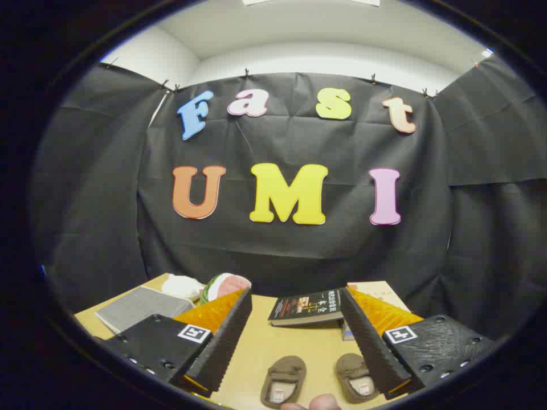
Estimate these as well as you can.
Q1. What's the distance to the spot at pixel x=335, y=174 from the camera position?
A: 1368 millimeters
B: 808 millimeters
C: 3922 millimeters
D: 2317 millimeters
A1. B

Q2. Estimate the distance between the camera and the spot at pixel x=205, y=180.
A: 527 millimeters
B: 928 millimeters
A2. B

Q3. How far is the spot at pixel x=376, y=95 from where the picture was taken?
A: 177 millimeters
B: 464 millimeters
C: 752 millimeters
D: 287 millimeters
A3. C

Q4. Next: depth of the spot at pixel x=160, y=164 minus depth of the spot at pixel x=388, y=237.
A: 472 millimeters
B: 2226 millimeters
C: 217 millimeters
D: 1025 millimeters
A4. C

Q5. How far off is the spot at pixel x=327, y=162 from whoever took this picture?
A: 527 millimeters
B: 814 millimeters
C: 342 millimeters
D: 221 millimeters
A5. B

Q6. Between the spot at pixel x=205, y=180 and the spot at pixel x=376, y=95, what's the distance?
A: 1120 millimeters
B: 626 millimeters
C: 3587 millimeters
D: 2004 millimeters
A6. A

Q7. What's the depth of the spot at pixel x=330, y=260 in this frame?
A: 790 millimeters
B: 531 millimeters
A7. A

